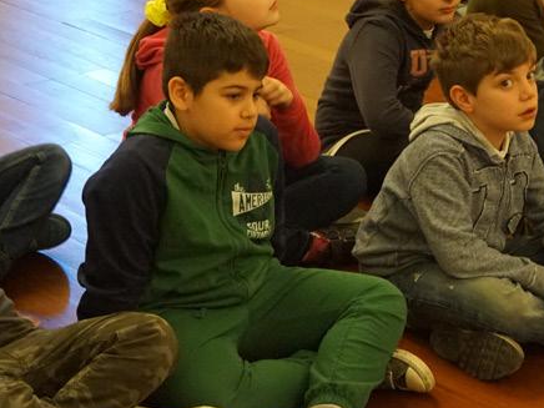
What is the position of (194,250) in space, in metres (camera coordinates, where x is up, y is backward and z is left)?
(-0.08, -2.51, 0.13)

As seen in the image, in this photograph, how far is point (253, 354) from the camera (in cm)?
262

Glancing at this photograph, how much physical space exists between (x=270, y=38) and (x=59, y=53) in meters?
1.69

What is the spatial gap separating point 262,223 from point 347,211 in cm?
69

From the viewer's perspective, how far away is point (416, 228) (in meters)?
2.83

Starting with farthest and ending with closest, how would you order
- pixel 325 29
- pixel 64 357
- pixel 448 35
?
pixel 325 29, pixel 448 35, pixel 64 357

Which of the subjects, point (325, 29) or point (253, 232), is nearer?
point (253, 232)

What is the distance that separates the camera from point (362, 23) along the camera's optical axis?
11.2 ft

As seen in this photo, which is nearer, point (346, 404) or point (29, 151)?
point (346, 404)

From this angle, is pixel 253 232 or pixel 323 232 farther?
pixel 323 232

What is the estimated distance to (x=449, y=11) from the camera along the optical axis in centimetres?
337

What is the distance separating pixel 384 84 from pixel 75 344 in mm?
1248

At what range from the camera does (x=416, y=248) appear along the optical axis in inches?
111

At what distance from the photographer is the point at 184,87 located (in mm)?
2462

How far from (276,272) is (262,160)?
0.69 ft

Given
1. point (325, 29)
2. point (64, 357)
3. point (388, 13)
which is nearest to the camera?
point (64, 357)

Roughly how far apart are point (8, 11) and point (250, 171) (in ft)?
9.43

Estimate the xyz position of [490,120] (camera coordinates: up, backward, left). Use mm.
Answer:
(155, -2742, -408)

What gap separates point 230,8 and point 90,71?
64.4 inches

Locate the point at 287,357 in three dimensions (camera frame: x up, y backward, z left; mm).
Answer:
(-269, -2618, -28)

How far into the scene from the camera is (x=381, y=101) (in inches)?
131

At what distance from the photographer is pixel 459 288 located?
8.99 ft

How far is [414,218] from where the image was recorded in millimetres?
2819
